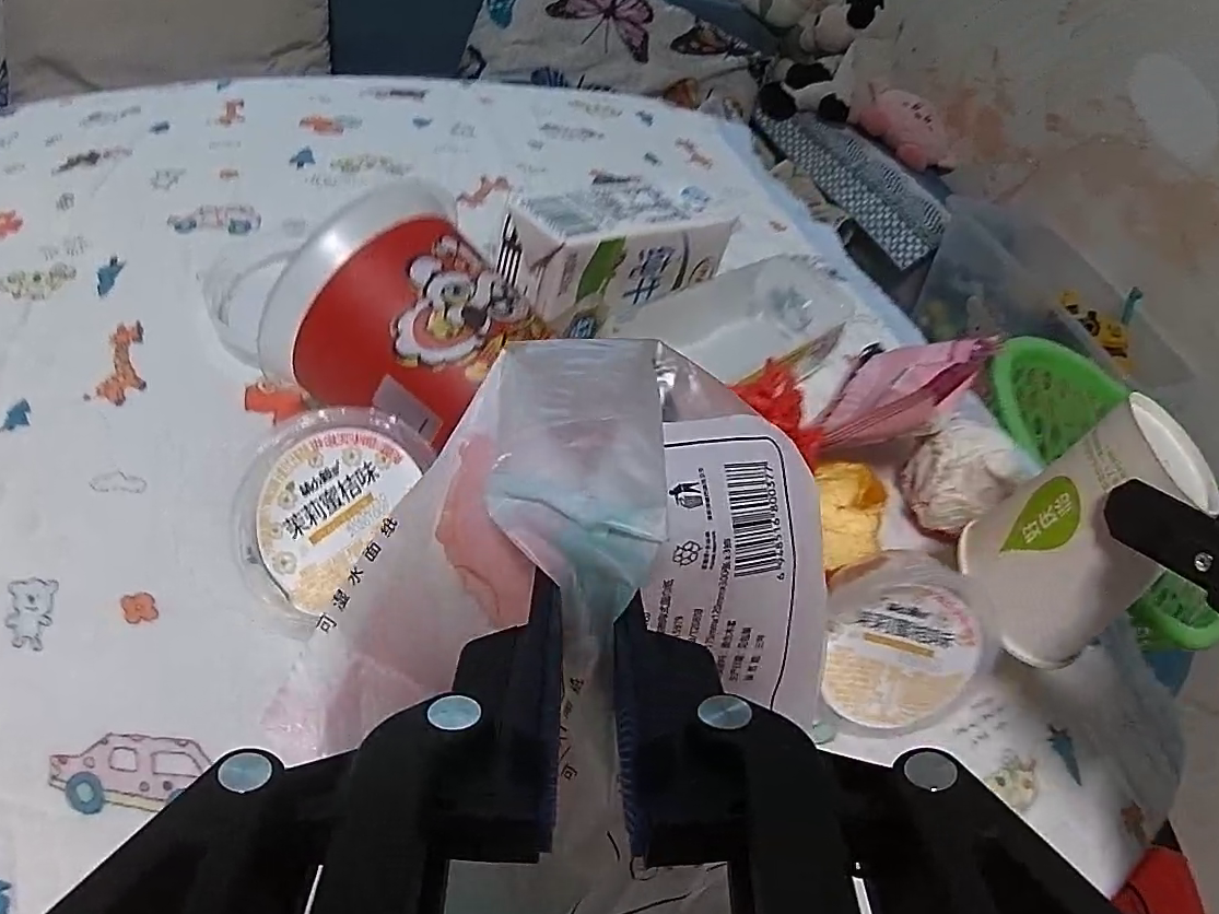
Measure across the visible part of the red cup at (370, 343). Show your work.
Actual span ~ 6.8 cm
Edges: (317, 399), (469, 244)
Span in the image = sqrt((469 - 317)**2 + (399 - 244)**2) = 217 px
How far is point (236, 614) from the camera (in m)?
0.18
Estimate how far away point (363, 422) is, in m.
0.19
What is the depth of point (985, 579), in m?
0.20
